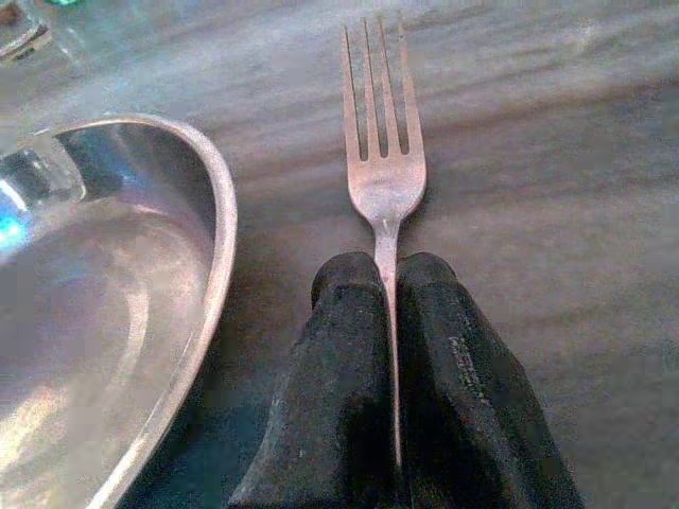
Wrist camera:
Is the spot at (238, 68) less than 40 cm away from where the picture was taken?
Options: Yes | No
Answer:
Yes
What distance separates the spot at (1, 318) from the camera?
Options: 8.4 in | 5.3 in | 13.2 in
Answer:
5.3 in
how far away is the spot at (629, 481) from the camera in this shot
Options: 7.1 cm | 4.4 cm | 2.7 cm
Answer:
7.1 cm
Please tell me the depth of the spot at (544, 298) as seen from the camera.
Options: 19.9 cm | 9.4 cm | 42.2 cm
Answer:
9.4 cm
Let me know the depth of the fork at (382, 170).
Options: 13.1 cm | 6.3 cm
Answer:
13.1 cm
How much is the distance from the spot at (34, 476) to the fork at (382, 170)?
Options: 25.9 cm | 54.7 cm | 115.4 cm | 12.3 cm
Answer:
12.3 cm
